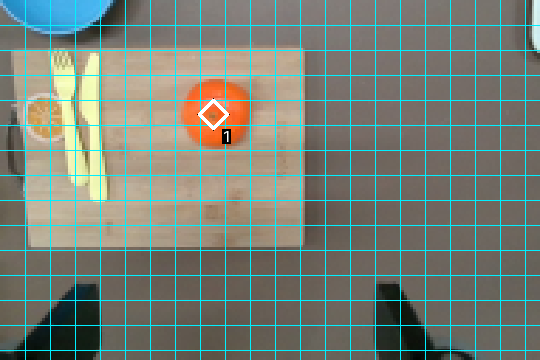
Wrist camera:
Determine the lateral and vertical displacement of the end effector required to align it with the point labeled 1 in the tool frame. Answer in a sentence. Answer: It needs 1.8 inches left and 1.5 inches up.
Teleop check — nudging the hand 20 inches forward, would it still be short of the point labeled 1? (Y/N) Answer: N.
